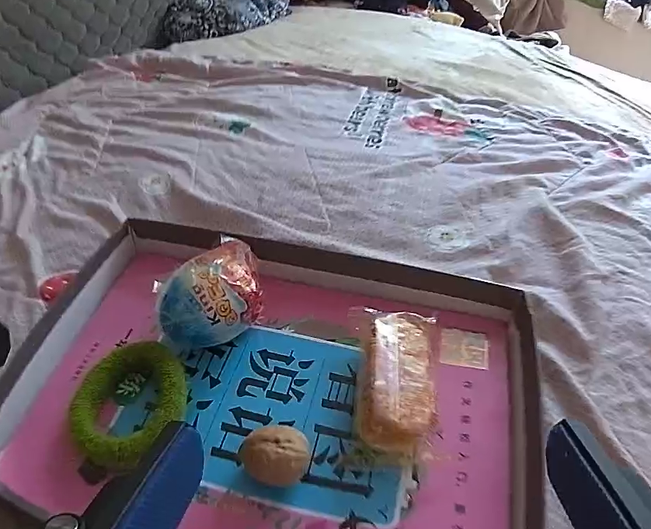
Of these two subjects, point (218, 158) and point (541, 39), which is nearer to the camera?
point (218, 158)

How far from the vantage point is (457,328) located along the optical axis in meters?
0.316

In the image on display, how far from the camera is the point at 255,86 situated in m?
0.652

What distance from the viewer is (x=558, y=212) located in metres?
0.412

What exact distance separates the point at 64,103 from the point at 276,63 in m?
0.353

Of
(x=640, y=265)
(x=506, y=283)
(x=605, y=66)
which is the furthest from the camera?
(x=605, y=66)

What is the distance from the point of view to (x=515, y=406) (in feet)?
0.861

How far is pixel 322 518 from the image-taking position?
21.5 centimetres

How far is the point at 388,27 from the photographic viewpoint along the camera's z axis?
3.878 ft

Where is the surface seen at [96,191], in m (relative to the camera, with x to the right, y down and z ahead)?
(-0.227, -0.074, 0.431)

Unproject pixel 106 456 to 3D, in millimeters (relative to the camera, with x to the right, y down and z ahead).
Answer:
(-118, 98, 218)

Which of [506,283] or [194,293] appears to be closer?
[194,293]

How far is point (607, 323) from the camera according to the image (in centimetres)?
32.2

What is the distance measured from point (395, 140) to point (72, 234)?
36.3 cm

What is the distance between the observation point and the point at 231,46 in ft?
3.013

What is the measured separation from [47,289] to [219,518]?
0.759 feet

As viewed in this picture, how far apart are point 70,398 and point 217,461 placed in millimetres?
107

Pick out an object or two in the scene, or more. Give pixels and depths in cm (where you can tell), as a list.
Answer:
- round blue-and-orange wrapped snack (211, 298): 27.2 cm
- clear-wrapped orange wafer bar (395, 384)
- brown walnut (270, 454): 21.5 cm
- pink printed liner (479, 476): 23.1 cm
- fuzzy green ring (127, 403)
